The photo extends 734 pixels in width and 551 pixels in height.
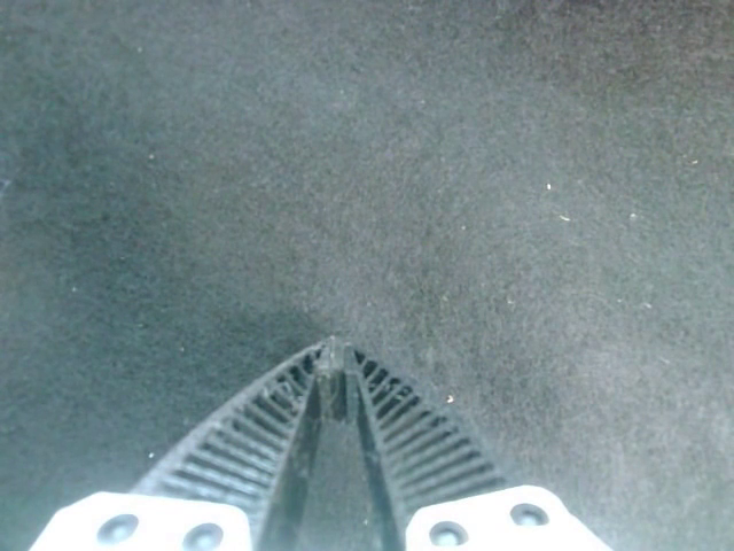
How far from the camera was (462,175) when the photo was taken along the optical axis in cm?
15.8

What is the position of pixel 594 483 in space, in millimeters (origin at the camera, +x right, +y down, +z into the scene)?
(58, 56, 140)

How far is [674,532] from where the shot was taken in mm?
137

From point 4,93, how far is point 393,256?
0.127 meters

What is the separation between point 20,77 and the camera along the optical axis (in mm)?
156

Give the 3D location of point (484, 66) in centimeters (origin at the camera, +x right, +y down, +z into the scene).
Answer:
(3.4, -6.6, 16.3)

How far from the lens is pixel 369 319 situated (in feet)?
0.494

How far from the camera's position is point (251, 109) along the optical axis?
0.160 metres

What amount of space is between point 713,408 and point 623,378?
0.026 metres

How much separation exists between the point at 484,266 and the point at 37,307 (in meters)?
0.132

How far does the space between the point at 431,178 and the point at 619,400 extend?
0.083 m

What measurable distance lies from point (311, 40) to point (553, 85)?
0.253 feet

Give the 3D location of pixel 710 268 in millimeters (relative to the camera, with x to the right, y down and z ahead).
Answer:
(98, -2, 153)

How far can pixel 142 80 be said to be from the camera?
159 millimetres

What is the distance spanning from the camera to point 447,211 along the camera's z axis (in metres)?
0.156

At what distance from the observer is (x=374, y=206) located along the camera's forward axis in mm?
157

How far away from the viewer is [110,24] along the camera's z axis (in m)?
0.161

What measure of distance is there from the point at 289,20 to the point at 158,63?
4.3cm
